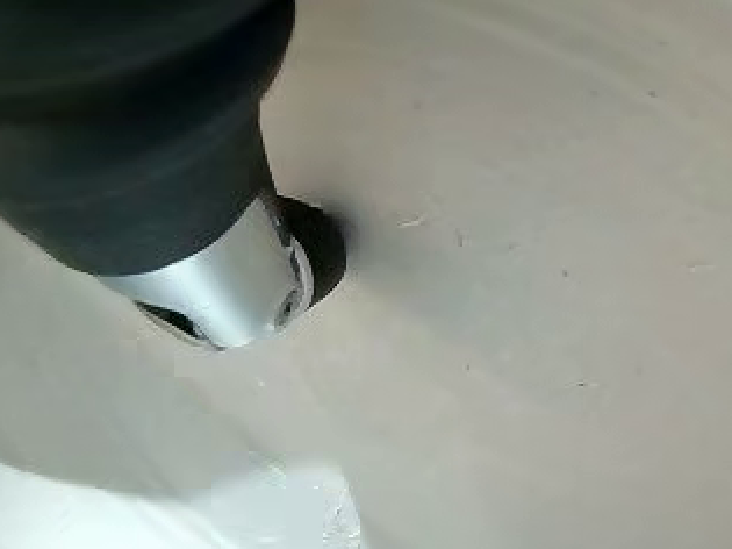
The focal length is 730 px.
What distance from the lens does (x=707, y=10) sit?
2.28 inches

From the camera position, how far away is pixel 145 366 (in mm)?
170

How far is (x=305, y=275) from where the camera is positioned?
0.11 m

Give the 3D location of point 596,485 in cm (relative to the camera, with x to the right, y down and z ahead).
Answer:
(4.2, 3.8, 13.2)

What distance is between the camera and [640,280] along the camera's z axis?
0.333 feet

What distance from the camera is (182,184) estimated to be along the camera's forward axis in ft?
0.24

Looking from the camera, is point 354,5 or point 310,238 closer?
point 354,5

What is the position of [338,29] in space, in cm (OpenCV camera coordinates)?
(-0.3, -3.0, 9.1)

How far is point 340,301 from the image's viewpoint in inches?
5.56

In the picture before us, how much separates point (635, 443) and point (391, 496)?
0.207 feet

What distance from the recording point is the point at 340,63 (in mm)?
98

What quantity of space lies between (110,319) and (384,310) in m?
0.07

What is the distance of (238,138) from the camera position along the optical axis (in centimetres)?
7.4

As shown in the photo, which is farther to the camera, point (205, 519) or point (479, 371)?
point (205, 519)

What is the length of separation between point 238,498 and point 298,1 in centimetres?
13.0

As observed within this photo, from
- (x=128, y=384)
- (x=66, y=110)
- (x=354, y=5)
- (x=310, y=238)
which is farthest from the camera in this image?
(x=128, y=384)

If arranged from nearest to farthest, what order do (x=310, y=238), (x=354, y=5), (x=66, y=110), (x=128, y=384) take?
(x=66, y=110), (x=354, y=5), (x=310, y=238), (x=128, y=384)

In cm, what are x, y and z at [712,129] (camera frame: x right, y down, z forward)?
(3.4, -1.4, 7.1)

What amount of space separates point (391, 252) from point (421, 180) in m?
0.02

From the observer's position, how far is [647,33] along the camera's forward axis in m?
0.07

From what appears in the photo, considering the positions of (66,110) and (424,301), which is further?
(424,301)

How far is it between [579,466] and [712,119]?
0.08m

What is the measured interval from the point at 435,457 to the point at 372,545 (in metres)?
0.04
